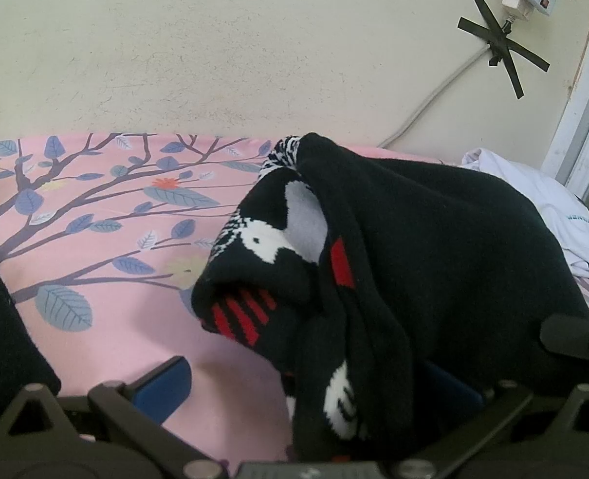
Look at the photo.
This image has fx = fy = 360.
Operator: Which one is closer up, the spot at x=278, y=27 or the spot at x=209, y=415?
Robot: The spot at x=209, y=415
Operator: Length of the straight line joining the spot at x=278, y=27 and the spot at x=543, y=38?
Robot: 46.4 centimetres
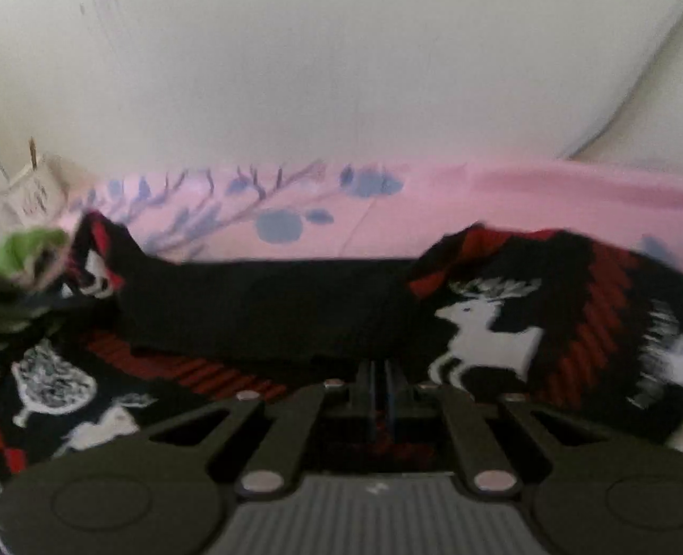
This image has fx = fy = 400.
Operator: Which one is closer up, the spot at x=174, y=70 or the spot at x=610, y=225?
Robot: The spot at x=610, y=225
Operator: Length of the straight line joining the spot at x=174, y=70 and the spot at x=610, y=225?
Robot: 31.9 centimetres
